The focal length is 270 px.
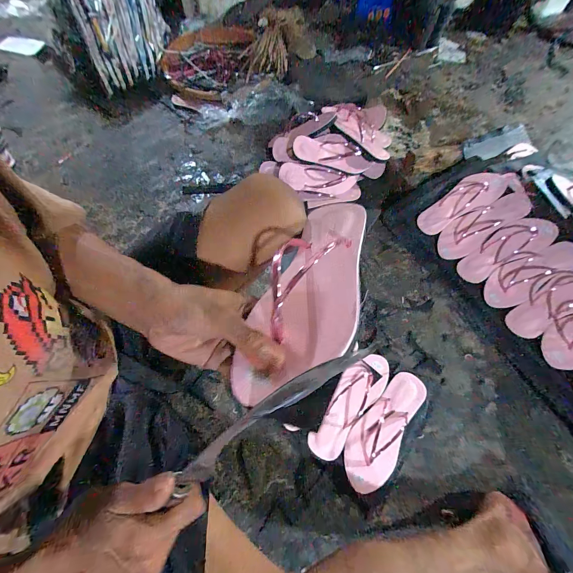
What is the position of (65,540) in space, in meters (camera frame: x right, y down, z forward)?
(-0.193, 0.222, 0.238)

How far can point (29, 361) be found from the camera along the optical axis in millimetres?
216

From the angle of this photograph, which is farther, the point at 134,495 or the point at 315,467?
the point at 315,467

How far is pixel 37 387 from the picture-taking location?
23.3cm

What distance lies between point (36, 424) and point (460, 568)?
595 mm

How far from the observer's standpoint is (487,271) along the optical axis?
2.256ft

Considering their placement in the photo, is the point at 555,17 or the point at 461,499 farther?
the point at 555,17

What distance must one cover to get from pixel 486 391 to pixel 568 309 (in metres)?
0.259

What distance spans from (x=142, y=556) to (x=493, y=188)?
37.43 inches

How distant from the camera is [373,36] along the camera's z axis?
1.013 meters

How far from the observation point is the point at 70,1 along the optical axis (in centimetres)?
105.2

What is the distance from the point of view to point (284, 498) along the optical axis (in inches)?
20.82

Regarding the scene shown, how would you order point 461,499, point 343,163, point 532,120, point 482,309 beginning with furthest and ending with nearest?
1. point 532,120
2. point 343,163
3. point 482,309
4. point 461,499

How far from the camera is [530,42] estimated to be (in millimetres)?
1246

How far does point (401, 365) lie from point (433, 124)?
796mm

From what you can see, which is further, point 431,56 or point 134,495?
point 431,56

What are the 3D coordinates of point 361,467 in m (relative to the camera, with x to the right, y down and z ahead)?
(0.146, 0.354, 0.532)

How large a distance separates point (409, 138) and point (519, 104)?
64.1 centimetres

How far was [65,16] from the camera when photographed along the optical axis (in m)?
1.134

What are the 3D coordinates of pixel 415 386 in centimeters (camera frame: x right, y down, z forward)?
(27.8, 21.5, 58.8)

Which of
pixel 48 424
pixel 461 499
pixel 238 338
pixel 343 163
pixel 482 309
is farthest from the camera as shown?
pixel 343 163

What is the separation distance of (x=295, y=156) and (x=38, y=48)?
1508 mm

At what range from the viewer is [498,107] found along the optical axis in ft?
3.559
